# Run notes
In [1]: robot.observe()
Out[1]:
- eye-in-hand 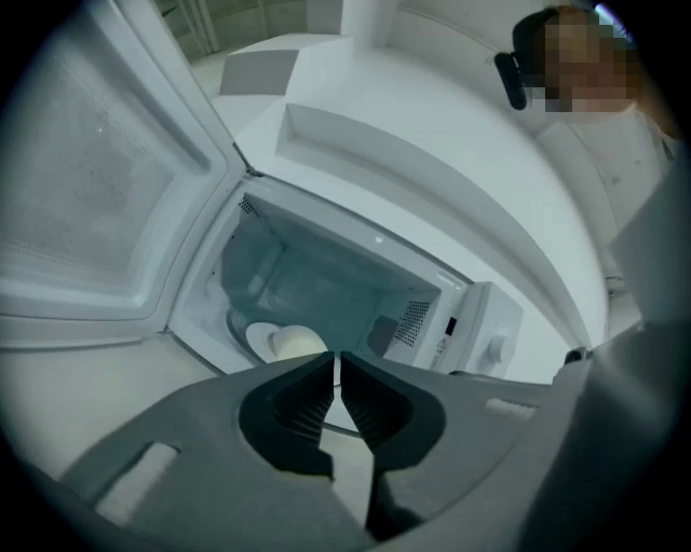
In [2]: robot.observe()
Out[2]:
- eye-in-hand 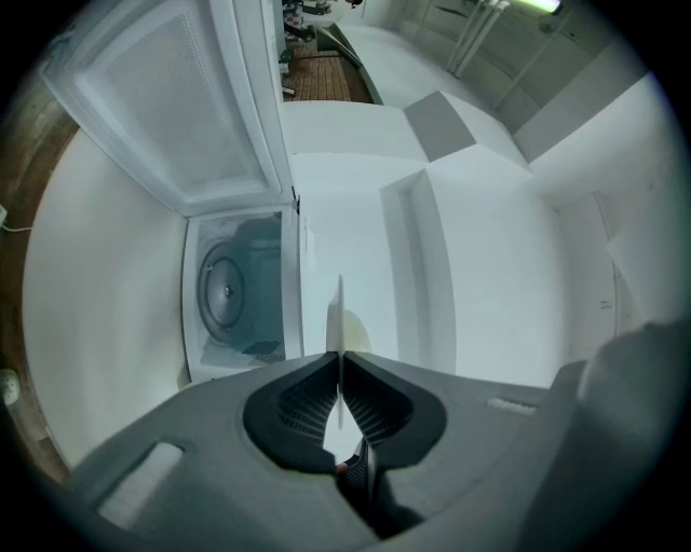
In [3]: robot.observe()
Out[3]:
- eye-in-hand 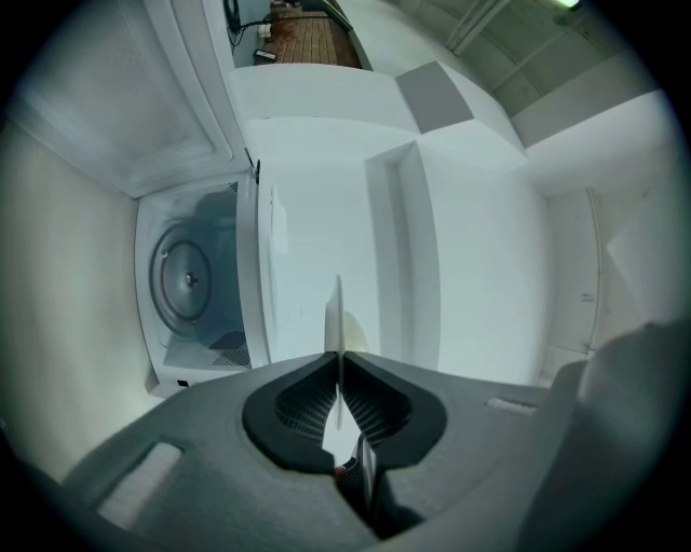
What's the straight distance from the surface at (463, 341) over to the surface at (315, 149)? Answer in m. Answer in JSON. {"result_m": 0.915}
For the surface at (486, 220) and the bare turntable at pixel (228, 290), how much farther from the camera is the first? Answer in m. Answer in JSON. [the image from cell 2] {"result_m": 0.211}
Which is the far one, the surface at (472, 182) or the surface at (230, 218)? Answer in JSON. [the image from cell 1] {"result": "surface at (472, 182)"}
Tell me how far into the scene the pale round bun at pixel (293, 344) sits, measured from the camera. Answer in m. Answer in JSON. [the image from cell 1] {"result_m": 0.193}
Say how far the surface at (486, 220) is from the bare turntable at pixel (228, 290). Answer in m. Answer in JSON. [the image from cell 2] {"result_m": 0.995}
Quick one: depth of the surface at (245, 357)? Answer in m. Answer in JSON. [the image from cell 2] {"result_m": 0.286}
